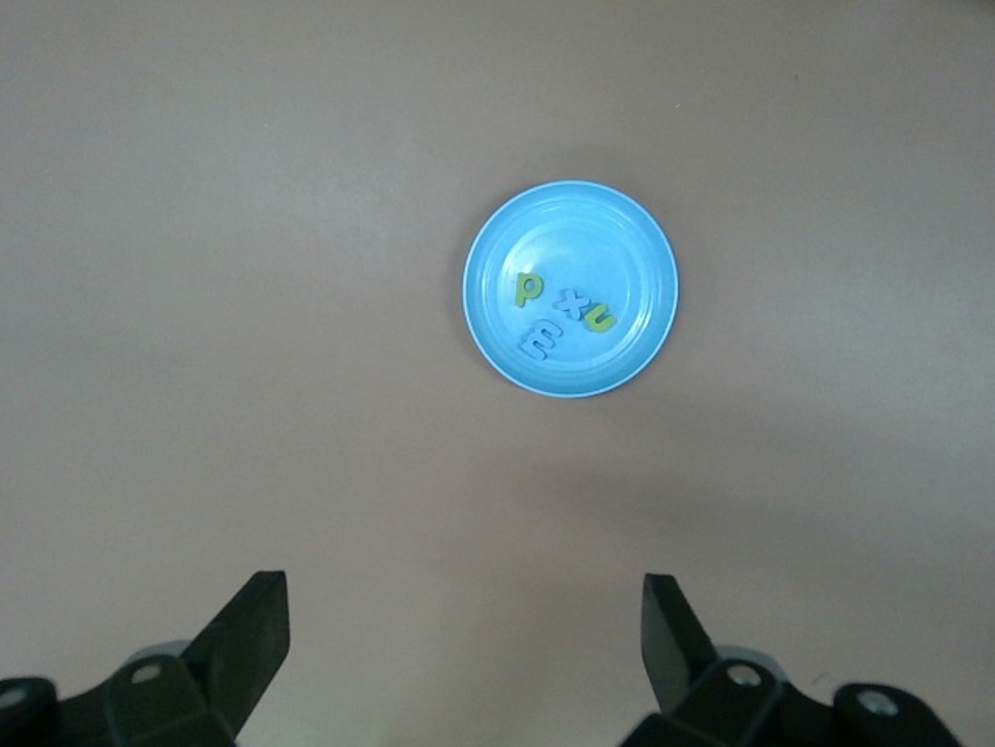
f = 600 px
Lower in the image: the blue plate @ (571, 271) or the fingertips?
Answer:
The fingertips.
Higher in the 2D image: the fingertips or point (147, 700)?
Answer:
The fingertips.
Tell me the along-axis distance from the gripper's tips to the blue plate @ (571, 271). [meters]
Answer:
0.423 m.
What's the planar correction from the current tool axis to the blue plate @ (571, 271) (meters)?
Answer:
0.075 m to the right and 0.129 m up.
